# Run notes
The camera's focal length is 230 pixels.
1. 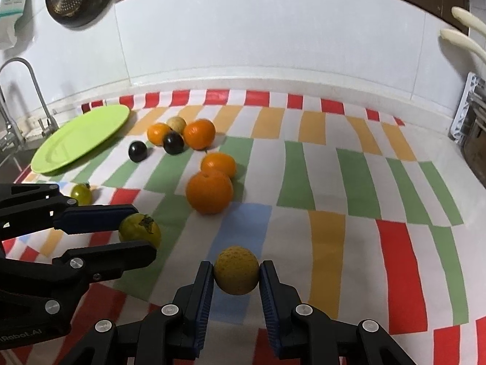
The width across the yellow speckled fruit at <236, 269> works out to 0.024 m.
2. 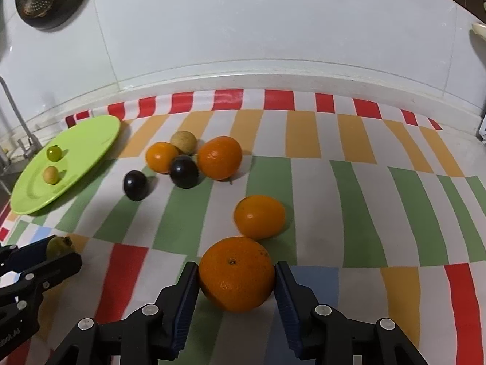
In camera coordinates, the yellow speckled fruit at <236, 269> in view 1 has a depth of 0.108 m.
